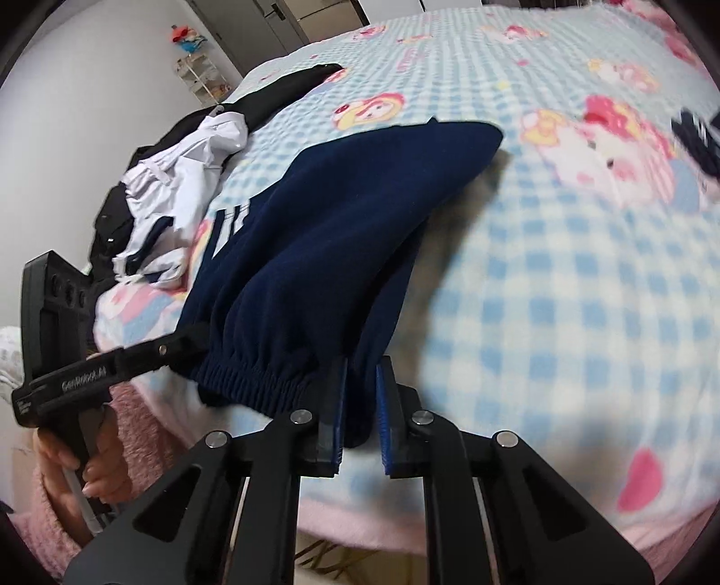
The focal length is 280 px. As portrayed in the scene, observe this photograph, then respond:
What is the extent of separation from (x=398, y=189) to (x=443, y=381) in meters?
0.12

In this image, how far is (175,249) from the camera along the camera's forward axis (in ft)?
0.91

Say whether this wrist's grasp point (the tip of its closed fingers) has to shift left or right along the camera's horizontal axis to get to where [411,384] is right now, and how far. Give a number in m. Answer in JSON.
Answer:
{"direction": "right", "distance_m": 0.027}

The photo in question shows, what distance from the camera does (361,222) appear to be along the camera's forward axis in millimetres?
155

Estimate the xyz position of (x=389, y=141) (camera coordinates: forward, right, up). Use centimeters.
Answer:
(18.7, 2.4, 11.5)

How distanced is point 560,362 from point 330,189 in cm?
16.7

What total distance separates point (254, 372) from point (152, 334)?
0.18m

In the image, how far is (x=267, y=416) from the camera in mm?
139

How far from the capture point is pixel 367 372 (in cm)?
13.6

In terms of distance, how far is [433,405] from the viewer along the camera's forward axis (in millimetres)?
129

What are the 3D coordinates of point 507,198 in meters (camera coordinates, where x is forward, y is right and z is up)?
(0.172, 0.108, 0.069)

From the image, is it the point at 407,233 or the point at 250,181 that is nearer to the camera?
the point at 407,233

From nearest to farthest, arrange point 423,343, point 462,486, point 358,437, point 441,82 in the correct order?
point 462,486 → point 358,437 → point 423,343 → point 441,82

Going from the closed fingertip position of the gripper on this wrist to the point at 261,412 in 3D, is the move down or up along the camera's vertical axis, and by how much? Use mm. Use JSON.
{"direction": "down", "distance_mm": 31}

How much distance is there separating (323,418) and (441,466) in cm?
3.9

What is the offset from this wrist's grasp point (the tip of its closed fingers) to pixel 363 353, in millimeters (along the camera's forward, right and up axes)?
(12, 2, 6)

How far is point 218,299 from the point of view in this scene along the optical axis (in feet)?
0.54

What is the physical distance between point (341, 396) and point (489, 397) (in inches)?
2.93

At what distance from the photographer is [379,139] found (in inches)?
7.34

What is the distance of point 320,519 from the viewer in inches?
5.15

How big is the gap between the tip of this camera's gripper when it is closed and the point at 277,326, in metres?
0.05

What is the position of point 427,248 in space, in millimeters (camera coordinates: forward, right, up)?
(177, 45, 30)

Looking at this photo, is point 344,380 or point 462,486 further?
point 344,380

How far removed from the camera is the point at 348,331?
0.15 metres

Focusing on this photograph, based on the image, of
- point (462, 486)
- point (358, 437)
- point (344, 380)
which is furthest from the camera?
point (358, 437)

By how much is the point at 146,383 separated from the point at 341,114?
0.43 meters
